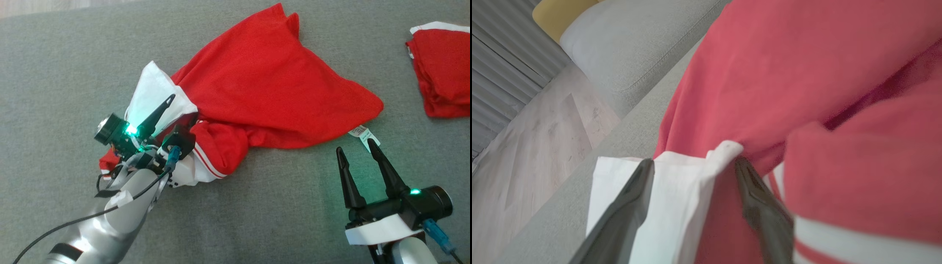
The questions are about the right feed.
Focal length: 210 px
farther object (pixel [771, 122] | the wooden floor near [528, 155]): the wooden floor near [528, 155]
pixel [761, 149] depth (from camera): 9.7 centimeters
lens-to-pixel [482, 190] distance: 155.8 centimeters
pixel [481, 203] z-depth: 140.5 centimeters
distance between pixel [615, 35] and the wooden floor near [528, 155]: 145.3 centimeters
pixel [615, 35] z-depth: 60.7 centimeters
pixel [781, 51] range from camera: 14.2 centimeters
